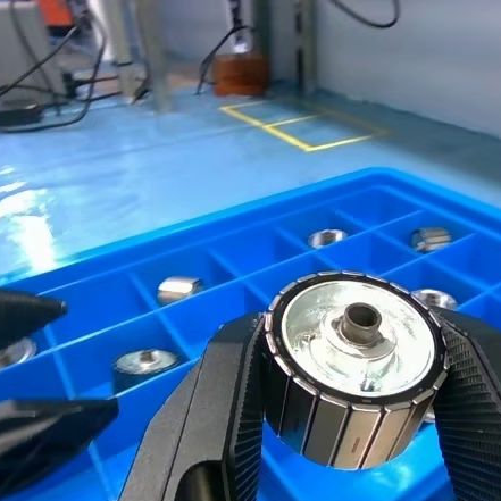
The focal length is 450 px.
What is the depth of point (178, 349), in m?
0.24
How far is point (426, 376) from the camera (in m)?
0.08
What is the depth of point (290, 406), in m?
0.08
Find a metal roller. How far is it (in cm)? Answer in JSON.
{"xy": [358, 366], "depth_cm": 8.2}
